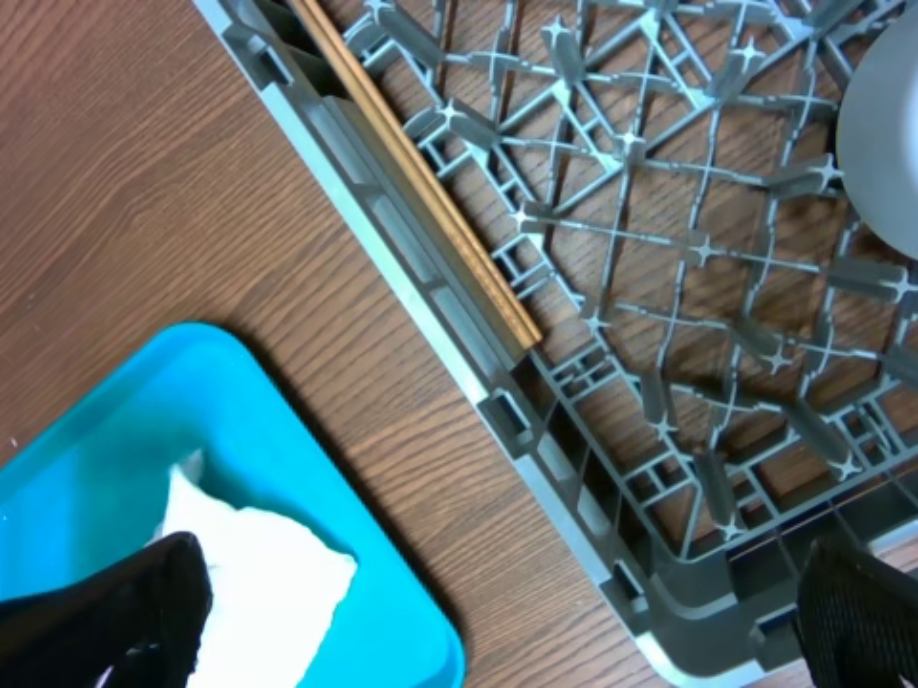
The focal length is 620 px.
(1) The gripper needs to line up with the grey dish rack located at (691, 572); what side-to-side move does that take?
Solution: Right by 0.102 m
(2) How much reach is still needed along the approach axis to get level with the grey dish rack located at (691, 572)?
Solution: 0.183 m
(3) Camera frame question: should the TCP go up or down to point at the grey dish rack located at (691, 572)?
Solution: Down
